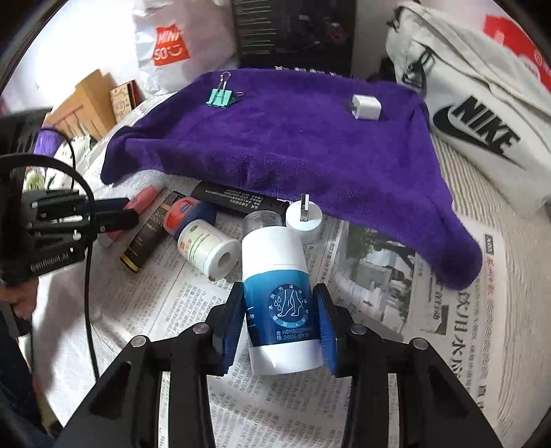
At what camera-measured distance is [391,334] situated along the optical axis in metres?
0.109

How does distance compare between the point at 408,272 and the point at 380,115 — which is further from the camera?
the point at 380,115

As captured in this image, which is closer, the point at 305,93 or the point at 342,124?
the point at 342,124

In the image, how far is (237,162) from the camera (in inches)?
5.70

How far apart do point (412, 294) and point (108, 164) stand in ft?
1.037

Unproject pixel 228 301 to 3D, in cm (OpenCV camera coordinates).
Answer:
(-2.4, 3.2, 9.4)

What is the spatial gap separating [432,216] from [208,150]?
0.547 feet

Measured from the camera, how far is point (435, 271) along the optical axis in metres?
0.123

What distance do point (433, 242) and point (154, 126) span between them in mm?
318

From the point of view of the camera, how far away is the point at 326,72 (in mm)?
279

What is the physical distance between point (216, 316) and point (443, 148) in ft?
1.020

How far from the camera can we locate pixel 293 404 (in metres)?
0.090

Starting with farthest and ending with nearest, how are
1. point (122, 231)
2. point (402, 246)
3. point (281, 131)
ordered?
point (281, 131) → point (122, 231) → point (402, 246)

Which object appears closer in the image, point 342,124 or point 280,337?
point 280,337

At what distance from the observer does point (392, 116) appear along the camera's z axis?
0.215 m

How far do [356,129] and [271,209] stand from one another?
14.7 cm

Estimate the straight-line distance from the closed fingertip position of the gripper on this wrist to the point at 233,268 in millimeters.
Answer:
36

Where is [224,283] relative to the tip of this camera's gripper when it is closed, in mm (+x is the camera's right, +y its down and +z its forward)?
(-38, -4, 5)

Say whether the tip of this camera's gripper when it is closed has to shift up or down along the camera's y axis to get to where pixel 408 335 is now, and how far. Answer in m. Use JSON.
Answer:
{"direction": "down", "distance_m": 0.029}

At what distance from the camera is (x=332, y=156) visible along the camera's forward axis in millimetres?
182

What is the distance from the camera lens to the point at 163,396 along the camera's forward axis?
8.9 centimetres

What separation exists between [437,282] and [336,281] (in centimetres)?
8.1

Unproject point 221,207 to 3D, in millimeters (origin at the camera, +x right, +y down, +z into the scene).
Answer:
(-46, -21, 162)

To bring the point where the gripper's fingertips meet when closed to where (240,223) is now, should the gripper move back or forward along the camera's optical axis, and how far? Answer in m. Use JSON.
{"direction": "forward", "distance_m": 0.028}

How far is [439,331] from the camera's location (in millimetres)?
103

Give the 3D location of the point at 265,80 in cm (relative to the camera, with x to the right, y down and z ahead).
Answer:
(-2.1, -23.0, 25.5)

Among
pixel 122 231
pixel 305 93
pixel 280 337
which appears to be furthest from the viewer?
pixel 305 93
